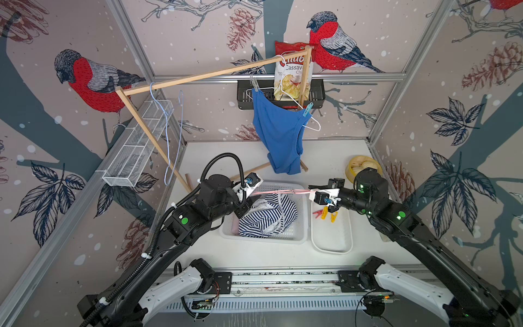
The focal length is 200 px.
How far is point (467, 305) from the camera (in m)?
0.40
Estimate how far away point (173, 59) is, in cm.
90.3
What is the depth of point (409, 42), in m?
0.85
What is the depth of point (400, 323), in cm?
67.3
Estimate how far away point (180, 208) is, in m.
0.47
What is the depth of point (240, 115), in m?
1.16
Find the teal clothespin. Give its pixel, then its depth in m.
(308, 108), 0.708 m
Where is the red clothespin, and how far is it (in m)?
(318, 213), 0.918 m
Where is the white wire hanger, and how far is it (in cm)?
(247, 90), 87.8 cm
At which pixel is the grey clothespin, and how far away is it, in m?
(256, 87), 0.817 m
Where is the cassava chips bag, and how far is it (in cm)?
(289, 75), 87.1 cm
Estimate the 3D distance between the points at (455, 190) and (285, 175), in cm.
67.8
